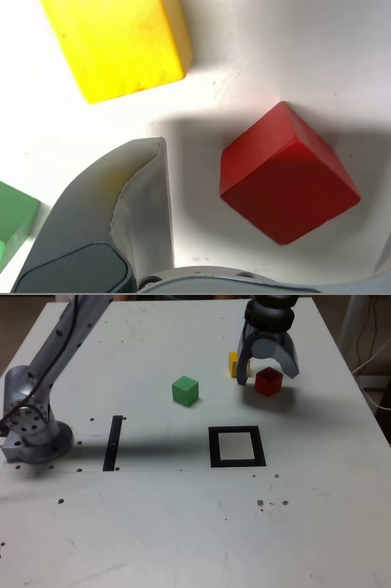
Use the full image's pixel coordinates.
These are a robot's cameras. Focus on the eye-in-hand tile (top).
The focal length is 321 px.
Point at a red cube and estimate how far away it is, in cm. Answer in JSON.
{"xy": [286, 173], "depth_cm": 12.5}
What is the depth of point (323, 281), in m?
0.206
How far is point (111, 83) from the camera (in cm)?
11.7
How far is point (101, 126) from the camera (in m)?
0.174
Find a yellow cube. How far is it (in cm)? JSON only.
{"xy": [118, 33], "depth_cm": 10.7}
